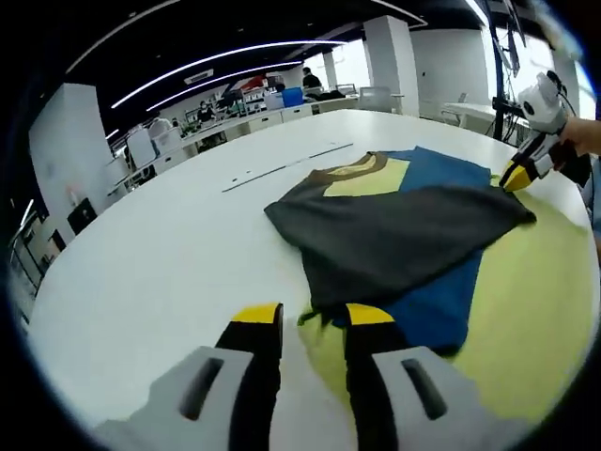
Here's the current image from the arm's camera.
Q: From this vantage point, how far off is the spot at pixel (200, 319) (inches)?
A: 5.1 inches.
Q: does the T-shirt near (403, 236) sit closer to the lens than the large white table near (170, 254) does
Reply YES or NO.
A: YES.
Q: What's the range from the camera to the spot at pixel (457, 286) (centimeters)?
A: 10.9 centimeters.
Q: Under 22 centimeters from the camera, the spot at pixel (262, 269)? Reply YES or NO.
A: YES.
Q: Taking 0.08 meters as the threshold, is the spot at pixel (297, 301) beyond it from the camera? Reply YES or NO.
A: YES.
